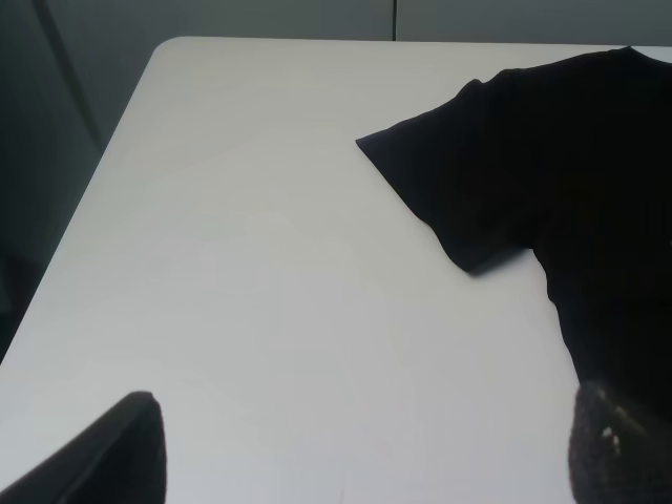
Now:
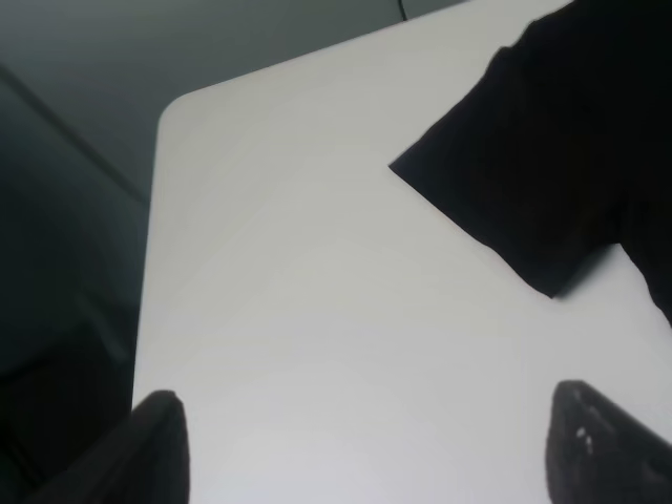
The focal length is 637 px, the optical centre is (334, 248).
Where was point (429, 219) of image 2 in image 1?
[380, 191]
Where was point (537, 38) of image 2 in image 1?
[504, 82]
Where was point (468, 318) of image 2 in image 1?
[393, 273]
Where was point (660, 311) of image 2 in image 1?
[553, 304]
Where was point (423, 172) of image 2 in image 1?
[385, 154]
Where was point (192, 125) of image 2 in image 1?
[184, 63]
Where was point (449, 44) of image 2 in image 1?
[432, 69]
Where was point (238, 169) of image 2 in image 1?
[218, 108]
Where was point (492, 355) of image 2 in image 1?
[406, 305]
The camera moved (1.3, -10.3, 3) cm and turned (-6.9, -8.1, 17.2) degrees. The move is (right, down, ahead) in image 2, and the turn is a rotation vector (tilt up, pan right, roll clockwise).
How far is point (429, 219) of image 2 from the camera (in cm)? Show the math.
In image 1: (380, 191)
Lens distortion: small
Corrected for the turn = (380, 191) rotated by (6.9, 8.1, -17.2) degrees = (441, 86)
Parallax in y = 86 − 219 = -133 px
Pixels from centre = 86 − 248 = -162 px
Depth = (focal length × move down − pixels from centre × move ahead) / parallax = (637 × (-10.3) − (-162) × 3) / (-133) = (-6561.1 − (-486)) / (-133) = -6075.1 / (-133) = 45.7 cm
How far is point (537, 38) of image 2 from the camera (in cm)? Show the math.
In image 1: (504, 82)
Lens distortion: small
Corrected for the turn = (504, 82) rotated by (6.9, 8.1, -17.2) degrees = (539, -73)
Parallax in y = -73 − 38 = -111 px
Pixels from centre = -73 − 248 = -321 px
Depth = (focal length × move down − pixels from centre × move ahead) / parallax = (637 × (-10.3) − (-321) × 3) / (-111) = (-6561.1 − (-963)) / (-111) = -5598.1 / (-111) = 50.4 cm
